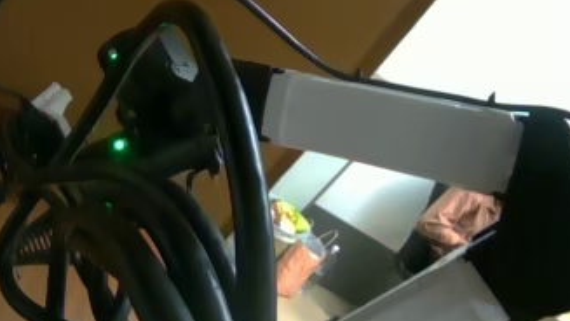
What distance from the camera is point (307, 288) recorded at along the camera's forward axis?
293.0 centimetres

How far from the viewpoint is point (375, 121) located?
0.411 m

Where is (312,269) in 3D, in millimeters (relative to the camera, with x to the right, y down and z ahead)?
(132, 524, 2692)

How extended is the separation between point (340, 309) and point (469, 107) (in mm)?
2699

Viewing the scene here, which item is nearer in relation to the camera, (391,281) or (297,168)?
(297,168)

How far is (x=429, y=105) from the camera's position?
0.397 m

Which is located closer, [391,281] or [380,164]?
[380,164]

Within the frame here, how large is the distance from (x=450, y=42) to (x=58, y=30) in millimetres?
1999

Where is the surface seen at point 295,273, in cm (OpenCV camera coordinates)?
(4.8, 53.5, 265.9)

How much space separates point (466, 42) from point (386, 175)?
71.0 cm

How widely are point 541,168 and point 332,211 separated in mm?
2522

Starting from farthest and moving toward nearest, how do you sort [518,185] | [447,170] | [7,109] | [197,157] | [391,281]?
[391,281]
[7,109]
[197,157]
[447,170]
[518,185]

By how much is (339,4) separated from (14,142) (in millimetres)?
559

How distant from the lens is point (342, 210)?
2.865 metres

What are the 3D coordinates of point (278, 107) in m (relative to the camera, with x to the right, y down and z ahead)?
(-0.006, -0.039, 0.431)

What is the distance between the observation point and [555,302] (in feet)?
1.170

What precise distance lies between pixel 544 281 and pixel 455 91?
2.350 m

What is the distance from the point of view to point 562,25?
2.528 m

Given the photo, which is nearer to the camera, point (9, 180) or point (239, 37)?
point (9, 180)

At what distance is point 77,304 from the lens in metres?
0.633

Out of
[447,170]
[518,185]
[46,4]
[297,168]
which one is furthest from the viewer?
[297,168]

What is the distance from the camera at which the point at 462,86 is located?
2.580m

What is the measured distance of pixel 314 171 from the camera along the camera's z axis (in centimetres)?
278.8
